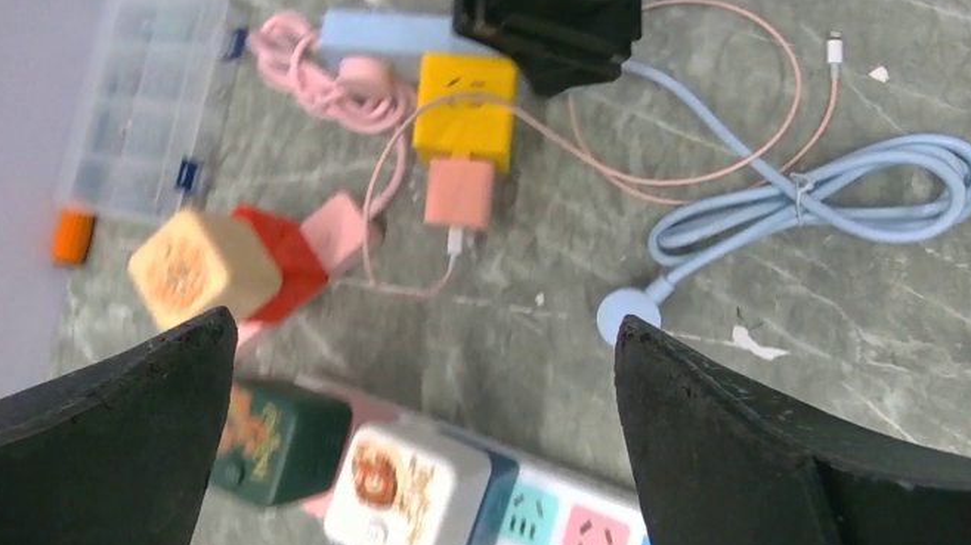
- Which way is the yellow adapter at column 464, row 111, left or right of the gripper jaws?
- right
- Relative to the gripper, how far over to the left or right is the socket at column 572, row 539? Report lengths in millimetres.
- 77 millimetres right.
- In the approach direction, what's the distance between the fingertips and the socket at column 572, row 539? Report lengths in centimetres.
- Roughly 2.2 centimetres ahead of the tips.
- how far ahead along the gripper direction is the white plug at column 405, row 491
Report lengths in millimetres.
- 16 millimetres along the approach axis.
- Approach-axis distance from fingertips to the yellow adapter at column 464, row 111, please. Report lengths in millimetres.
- 234 millimetres forward.
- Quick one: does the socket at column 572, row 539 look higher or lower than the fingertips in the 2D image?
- In the 2D image, the socket at column 572, row 539 appears lower than the fingertips.
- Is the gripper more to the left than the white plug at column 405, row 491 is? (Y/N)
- N.
